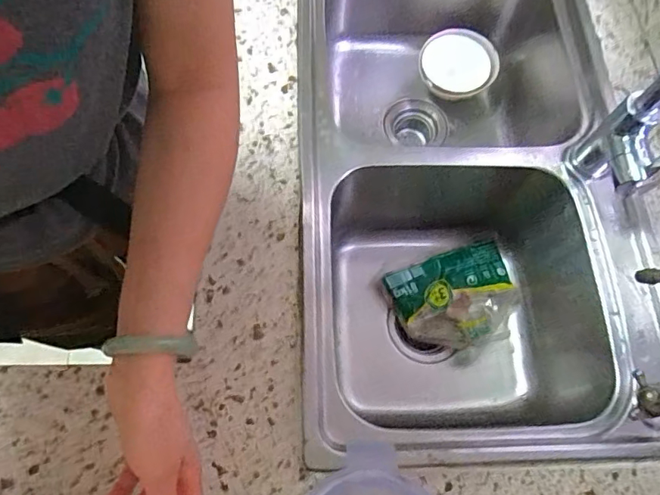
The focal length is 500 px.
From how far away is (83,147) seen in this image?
0.348 m

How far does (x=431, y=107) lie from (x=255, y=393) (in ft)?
1.986

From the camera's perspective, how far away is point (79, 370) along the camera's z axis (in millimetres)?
481

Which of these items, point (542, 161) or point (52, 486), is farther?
point (542, 161)

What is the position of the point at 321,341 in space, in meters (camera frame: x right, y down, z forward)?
(-0.009, 0.096, 0.506)

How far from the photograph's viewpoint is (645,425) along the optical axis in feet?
1.618

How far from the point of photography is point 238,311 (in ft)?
1.679

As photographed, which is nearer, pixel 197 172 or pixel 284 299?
pixel 197 172

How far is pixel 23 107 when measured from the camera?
0.281 metres

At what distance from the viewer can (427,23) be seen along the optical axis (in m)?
0.872

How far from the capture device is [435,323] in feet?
2.290

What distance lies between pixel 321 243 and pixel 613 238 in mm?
335

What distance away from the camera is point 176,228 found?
1.170ft

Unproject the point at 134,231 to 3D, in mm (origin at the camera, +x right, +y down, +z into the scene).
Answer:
(-149, -12, 379)

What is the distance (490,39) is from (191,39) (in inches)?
25.72

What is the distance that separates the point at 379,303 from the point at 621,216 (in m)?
0.326

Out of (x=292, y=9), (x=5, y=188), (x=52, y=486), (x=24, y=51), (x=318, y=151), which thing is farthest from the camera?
(x=292, y=9)

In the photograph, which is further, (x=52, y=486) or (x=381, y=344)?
(x=381, y=344)

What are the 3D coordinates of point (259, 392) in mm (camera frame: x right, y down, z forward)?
(-69, 141, 484)

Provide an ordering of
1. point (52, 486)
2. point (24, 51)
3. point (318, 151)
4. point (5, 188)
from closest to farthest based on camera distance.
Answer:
point (24, 51) < point (5, 188) < point (52, 486) < point (318, 151)

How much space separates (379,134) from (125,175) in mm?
496

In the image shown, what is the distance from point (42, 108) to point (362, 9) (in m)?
0.676

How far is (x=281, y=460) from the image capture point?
18.14 inches
